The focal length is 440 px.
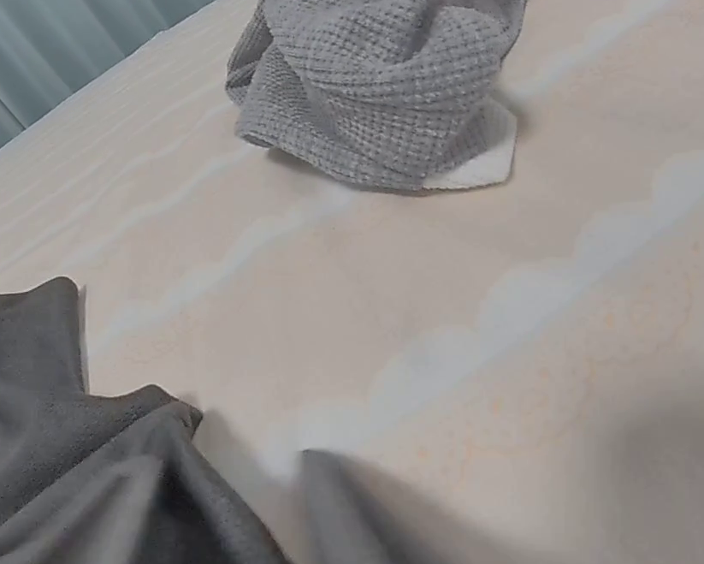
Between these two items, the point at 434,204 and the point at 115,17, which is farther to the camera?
the point at 115,17

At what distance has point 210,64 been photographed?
0.365 metres

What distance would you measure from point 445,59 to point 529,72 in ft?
0.237

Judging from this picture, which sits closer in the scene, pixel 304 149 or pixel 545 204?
pixel 545 204

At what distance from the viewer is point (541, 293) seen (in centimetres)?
10.6

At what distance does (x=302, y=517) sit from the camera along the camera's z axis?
0.081m

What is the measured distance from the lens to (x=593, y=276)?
0.339 ft

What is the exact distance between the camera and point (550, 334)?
0.098m

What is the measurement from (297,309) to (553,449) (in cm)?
7.5

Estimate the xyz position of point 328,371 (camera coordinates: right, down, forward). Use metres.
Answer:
(-0.005, 0.022, 0.112)

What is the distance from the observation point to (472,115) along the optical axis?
0.125 meters

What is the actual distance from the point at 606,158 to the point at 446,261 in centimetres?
5.8

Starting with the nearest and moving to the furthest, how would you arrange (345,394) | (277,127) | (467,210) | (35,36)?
1. (345,394)
2. (467,210)
3. (277,127)
4. (35,36)

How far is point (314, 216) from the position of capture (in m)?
0.154

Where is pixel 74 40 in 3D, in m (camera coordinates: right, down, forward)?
(-0.775, -0.708, 0.995)

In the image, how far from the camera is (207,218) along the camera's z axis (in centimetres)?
18.1

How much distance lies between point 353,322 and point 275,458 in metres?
0.040

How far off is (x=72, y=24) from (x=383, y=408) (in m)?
1.392

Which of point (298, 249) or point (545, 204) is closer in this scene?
point (545, 204)

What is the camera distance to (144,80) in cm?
46.6

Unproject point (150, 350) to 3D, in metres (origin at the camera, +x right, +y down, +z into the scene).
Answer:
(-0.066, 0.024, 0.138)

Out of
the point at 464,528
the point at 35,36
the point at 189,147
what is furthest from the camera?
the point at 35,36

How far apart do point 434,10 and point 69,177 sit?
337 millimetres
